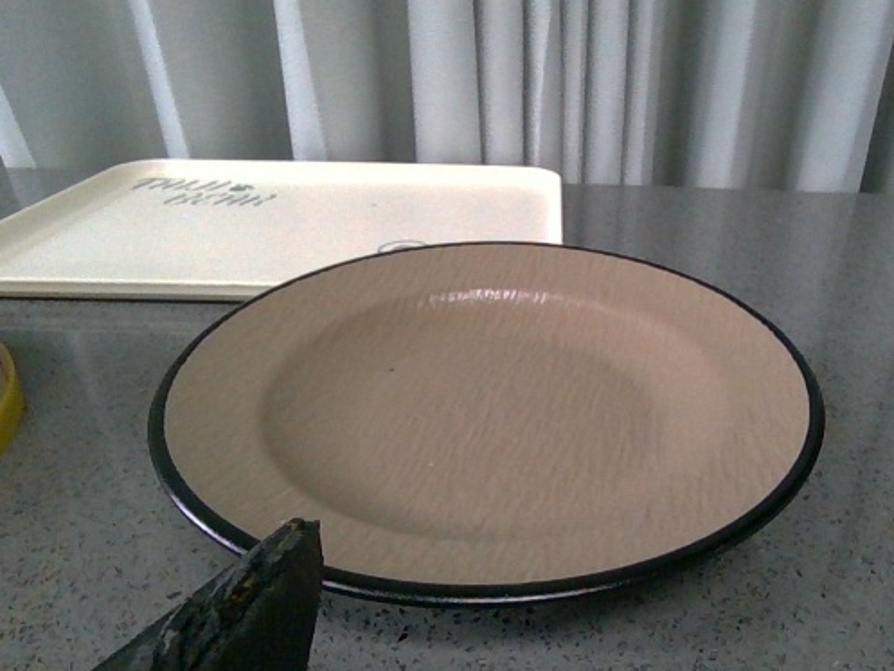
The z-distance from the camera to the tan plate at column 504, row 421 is 27.2 cm.
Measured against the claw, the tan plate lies left.
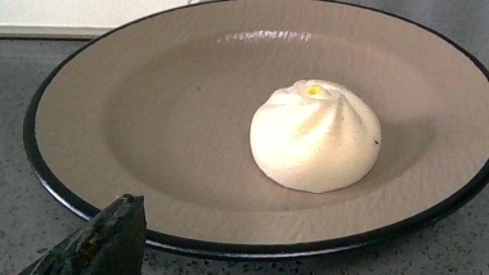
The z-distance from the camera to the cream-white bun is 20.7 cm.
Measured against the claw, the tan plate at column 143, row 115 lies left.
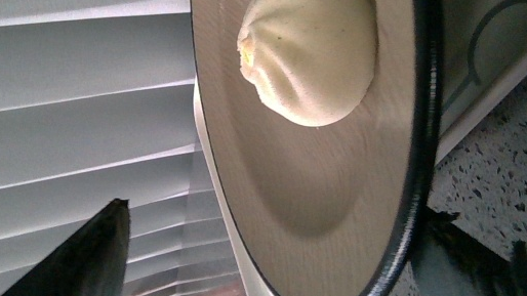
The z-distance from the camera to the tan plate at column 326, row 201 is 17.0 cm.
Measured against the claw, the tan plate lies right.
